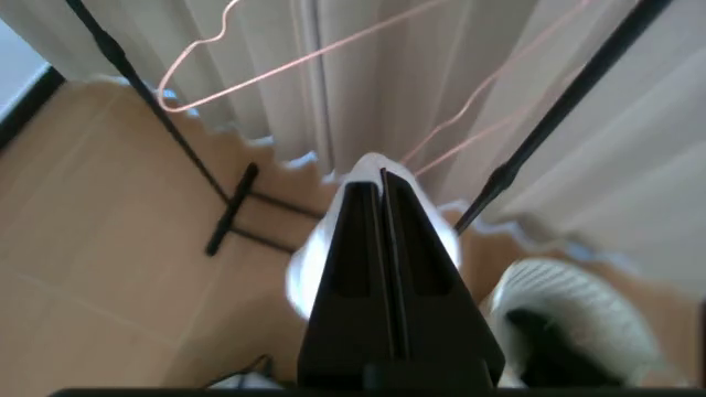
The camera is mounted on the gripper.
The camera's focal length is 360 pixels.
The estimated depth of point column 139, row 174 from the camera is 1.48 metres.
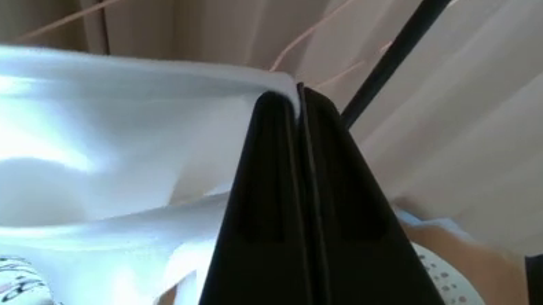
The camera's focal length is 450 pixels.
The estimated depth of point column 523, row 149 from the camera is 1.02 metres.
